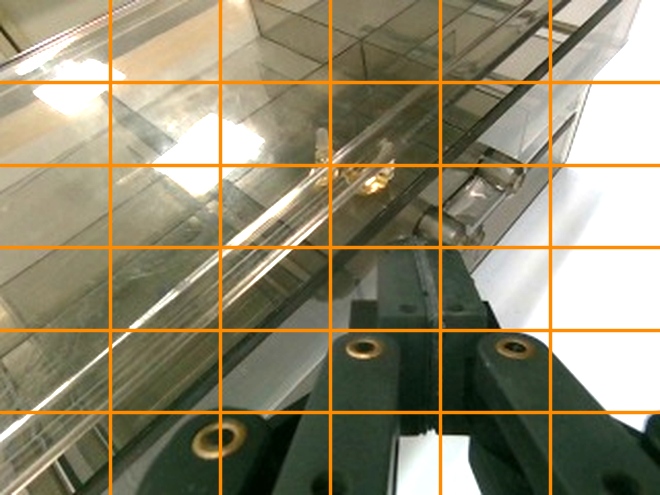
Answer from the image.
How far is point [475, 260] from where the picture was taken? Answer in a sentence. Along the camera's viewing axis, point [475, 260] is 0.190 m out.
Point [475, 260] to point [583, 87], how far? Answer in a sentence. Point [583, 87] lies at a distance from point [475, 260] of about 0.087 m.
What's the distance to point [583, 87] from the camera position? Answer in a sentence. Seen from the camera, point [583, 87] lies at a depth of 0.182 m.
